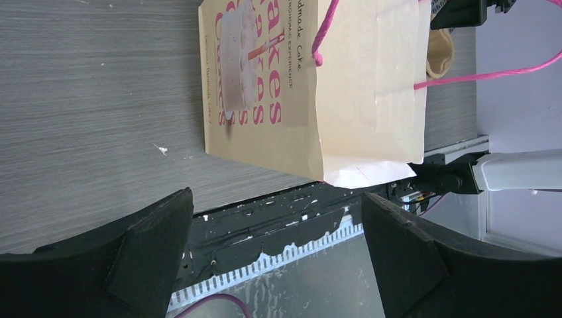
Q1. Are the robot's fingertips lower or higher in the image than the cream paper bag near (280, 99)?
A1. lower

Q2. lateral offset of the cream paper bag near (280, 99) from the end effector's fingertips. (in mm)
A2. right: 2 mm

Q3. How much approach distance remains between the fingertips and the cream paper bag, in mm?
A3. 98 mm

